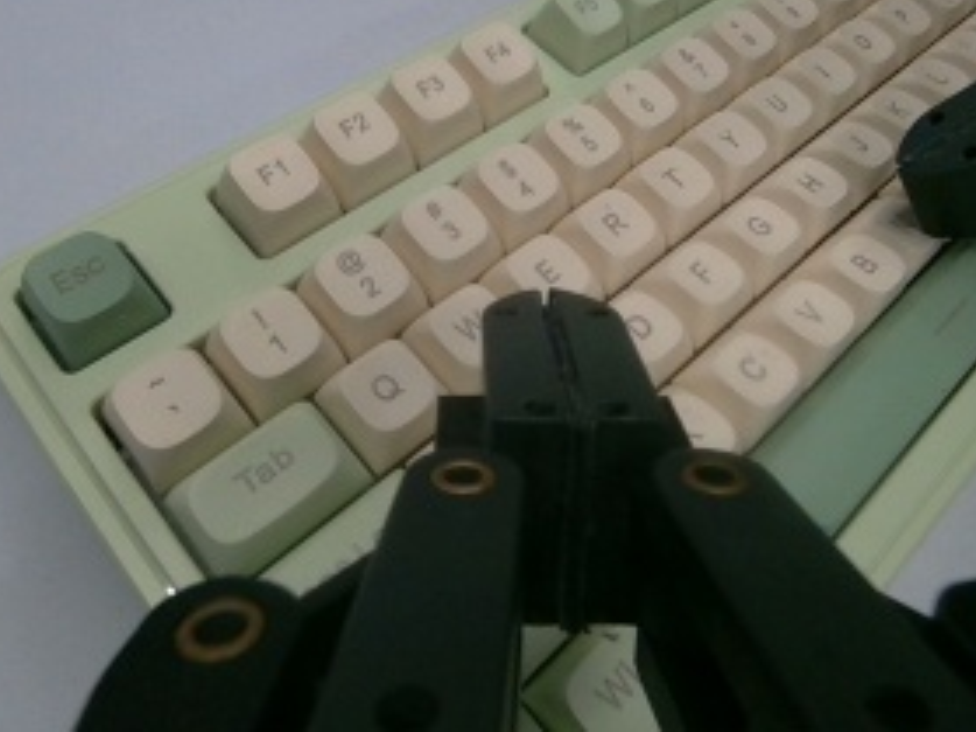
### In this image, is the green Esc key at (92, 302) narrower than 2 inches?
yes

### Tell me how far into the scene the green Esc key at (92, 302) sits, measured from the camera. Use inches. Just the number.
4.8

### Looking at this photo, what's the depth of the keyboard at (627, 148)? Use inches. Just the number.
6.3

